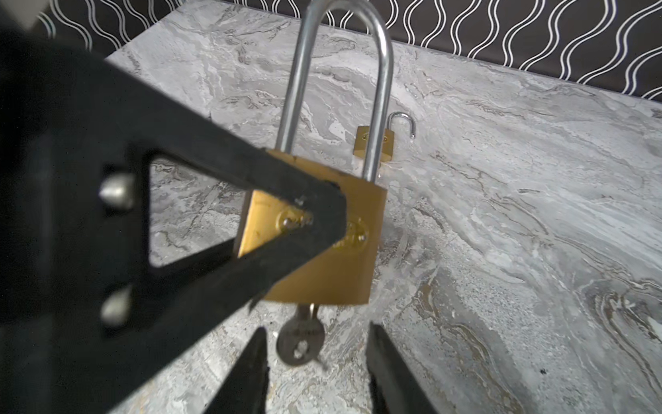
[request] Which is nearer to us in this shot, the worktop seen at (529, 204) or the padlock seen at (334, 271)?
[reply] The padlock.
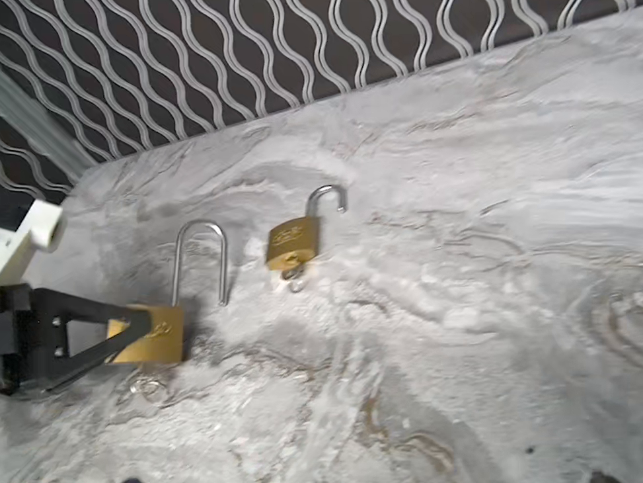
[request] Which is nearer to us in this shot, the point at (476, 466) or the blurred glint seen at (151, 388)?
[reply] The point at (476, 466).
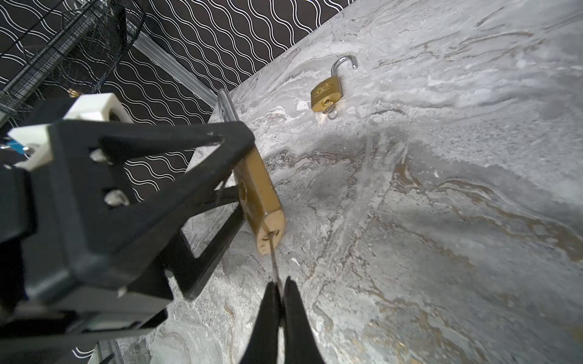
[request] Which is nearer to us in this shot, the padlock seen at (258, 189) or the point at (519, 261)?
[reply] The padlock seen at (258, 189).
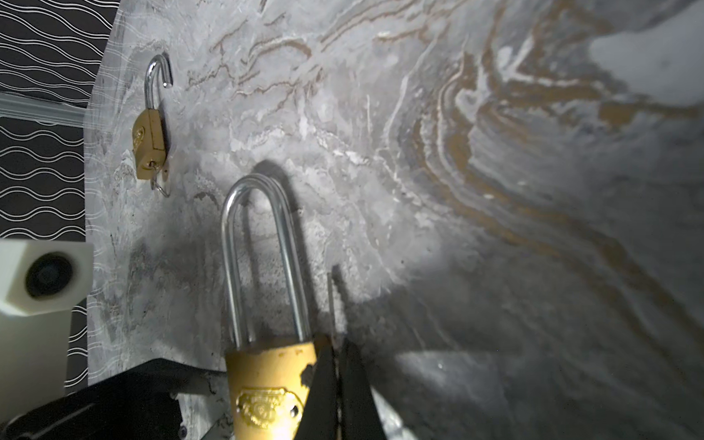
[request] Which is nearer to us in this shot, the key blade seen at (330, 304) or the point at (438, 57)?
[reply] The point at (438, 57).
